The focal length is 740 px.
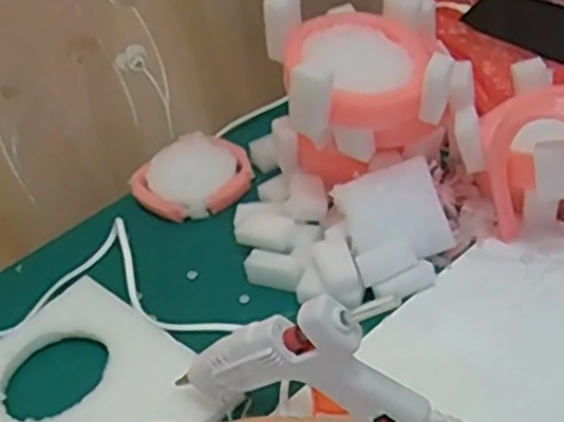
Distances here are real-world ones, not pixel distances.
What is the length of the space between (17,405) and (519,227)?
375mm

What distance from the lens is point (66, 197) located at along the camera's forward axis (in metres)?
0.82

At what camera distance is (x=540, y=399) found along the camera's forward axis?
0.44 m

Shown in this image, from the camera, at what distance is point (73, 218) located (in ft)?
2.70

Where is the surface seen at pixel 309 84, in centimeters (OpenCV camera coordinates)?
(2.0, -8.1, 49.6)

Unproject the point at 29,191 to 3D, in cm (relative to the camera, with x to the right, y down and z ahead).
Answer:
(-25.0, -1.7, 78.4)

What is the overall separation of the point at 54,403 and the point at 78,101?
14.81 inches

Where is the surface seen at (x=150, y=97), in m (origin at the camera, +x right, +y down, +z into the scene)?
(-0.137, -0.119, 0.829)

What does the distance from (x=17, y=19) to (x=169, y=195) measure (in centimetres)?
21.8

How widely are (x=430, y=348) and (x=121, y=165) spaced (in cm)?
47.0

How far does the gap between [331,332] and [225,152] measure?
0.34 m

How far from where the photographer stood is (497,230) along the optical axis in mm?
551

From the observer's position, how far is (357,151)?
21.97 inches

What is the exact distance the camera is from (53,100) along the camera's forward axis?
772 millimetres

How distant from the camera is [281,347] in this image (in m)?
0.41

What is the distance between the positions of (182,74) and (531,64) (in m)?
0.41

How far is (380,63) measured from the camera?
0.53m

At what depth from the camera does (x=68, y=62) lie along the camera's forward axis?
2.511 feet
